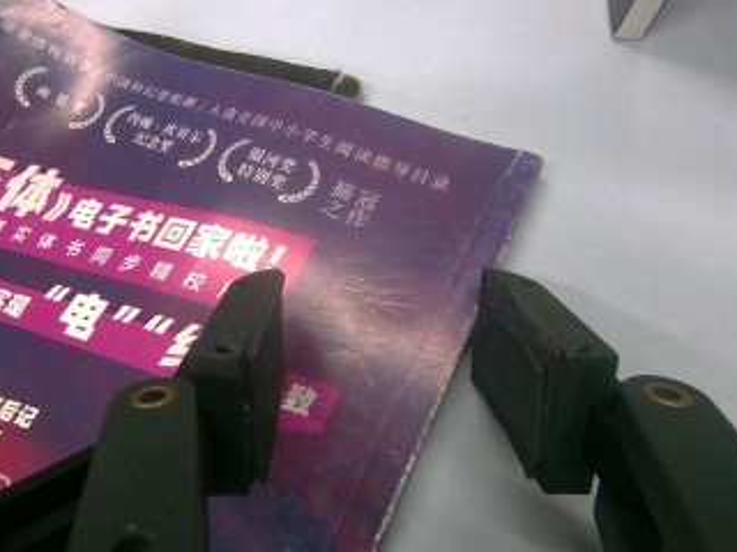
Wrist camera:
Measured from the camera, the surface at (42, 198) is 136 millimetres away.
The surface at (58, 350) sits 117 millimetres from the camera.
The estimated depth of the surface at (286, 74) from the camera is 158 millimetres.
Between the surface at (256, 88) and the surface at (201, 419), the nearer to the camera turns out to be the surface at (201, 419).
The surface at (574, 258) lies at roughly 122 millimetres from the camera.
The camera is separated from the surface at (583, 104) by 140 millimetres.
